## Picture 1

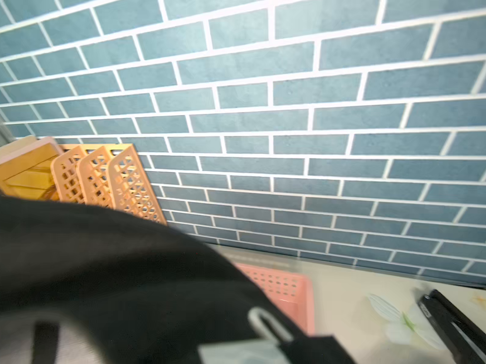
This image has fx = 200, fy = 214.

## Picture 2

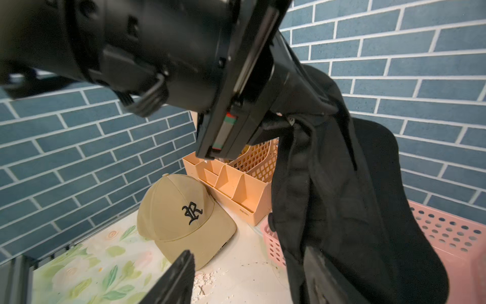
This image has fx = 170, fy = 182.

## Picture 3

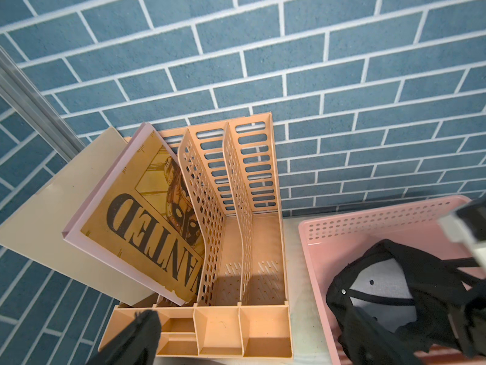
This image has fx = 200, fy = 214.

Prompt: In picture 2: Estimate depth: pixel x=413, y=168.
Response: 43 cm

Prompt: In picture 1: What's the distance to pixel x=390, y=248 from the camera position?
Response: 44 cm

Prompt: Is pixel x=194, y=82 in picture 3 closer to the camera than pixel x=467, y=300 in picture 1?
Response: yes

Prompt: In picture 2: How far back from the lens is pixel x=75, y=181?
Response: 48 cm

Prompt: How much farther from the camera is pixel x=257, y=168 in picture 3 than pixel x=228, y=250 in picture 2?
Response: 7 cm

